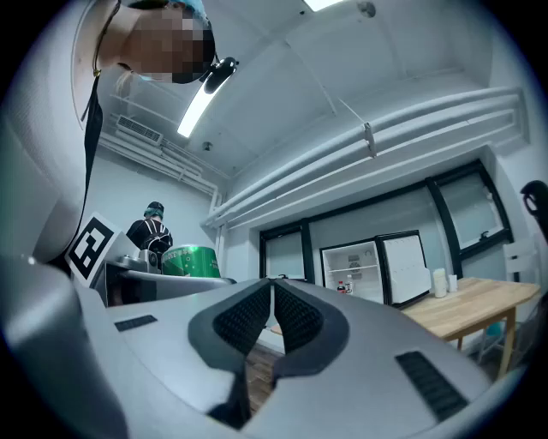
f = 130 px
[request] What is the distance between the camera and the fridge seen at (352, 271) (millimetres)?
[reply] Roughly 886 millimetres from the viewpoint.
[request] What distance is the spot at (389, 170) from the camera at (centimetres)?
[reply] I'd say 101.3 centimetres.
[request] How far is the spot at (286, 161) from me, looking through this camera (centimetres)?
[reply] I'd say 182.9 centimetres.
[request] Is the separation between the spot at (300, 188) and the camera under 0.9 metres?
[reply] no
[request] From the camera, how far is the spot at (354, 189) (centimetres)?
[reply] 121.8 centimetres, roughly.
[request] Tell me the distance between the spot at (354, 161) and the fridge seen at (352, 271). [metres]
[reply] Estimated: 0.981 metres.
